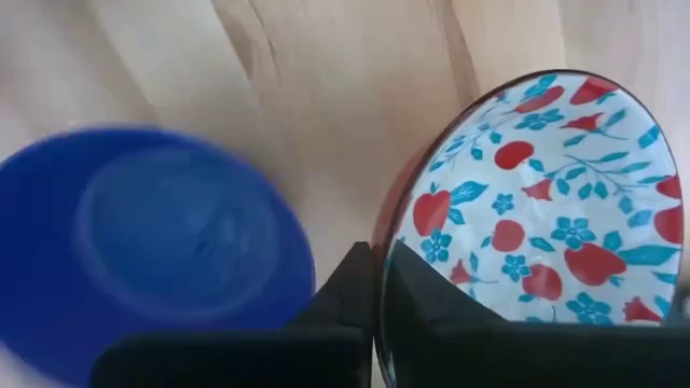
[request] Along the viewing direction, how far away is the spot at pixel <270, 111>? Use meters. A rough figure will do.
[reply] 0.16 meters
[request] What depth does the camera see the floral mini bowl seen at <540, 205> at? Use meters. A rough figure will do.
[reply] 0.14 meters
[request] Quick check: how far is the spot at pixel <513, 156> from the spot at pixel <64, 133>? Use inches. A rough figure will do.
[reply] 7 inches
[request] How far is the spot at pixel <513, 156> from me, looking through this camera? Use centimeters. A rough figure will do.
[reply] 13 centimeters
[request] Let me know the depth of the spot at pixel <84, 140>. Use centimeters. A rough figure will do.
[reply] 12 centimeters
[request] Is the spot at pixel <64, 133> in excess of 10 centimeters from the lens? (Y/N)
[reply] Y
